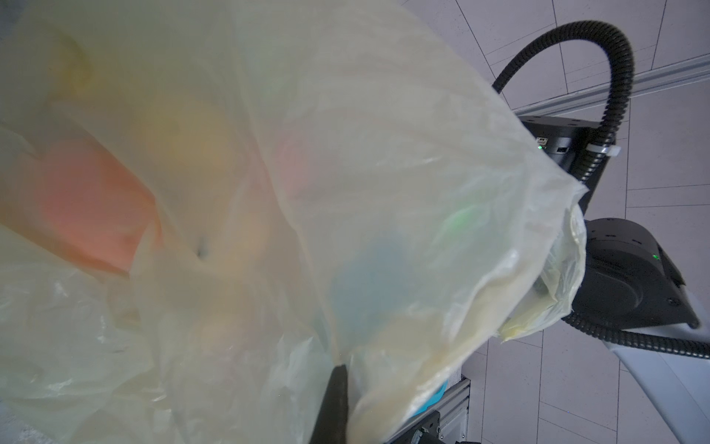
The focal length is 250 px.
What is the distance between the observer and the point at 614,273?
0.622ft

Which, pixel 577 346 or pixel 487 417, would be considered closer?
pixel 577 346

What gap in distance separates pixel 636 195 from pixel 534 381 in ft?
1.655

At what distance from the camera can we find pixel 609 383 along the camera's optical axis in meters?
0.580

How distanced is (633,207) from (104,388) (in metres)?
0.963

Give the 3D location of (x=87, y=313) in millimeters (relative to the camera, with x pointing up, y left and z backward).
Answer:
(-47, 161, -154)

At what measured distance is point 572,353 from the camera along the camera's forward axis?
626 millimetres

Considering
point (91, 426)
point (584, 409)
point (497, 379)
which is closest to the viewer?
point (91, 426)

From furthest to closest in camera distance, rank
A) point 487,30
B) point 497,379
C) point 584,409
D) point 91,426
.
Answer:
1. point 497,379
2. point 584,409
3. point 487,30
4. point 91,426

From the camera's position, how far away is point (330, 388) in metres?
0.073

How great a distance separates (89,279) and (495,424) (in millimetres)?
970

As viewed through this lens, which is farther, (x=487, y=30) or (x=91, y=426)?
(x=487, y=30)

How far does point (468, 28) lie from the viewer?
1.618ft

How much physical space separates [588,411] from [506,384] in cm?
16.9

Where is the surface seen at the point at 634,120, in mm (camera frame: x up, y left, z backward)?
(257, -702, -603)

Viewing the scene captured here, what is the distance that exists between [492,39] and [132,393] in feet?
2.432

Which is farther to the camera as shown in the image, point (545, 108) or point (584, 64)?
point (545, 108)

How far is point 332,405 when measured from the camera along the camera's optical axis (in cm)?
6.7

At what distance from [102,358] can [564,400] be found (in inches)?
36.13

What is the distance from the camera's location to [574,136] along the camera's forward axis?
190mm

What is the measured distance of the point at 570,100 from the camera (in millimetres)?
643

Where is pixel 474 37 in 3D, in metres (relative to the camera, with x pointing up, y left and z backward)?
(0.378, -0.265, -0.511)

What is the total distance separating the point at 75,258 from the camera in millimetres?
150
